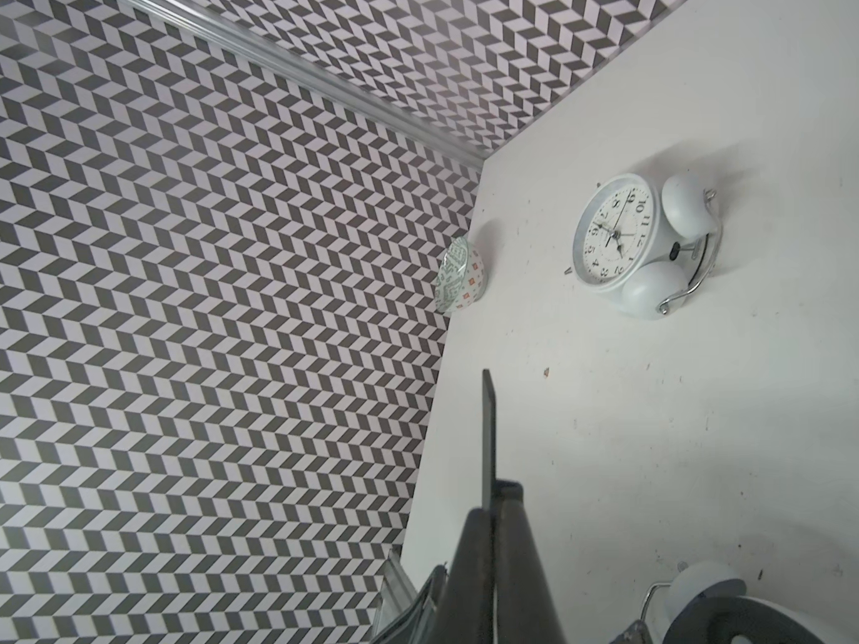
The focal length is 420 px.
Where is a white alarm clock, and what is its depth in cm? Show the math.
Pixel: (645, 242)
Opposite edges: (592, 197), (704, 277)
Span in the image = √((704 − 592)² + (277 − 197)²) = 138 px
True span ≈ 11.4 cm
Distance from the camera = focal length × true span ÷ span in the image = 420 × 11.4 ÷ 138 = 34.7 cm
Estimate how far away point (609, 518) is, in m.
0.33
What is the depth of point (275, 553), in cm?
64.3
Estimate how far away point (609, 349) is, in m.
0.38
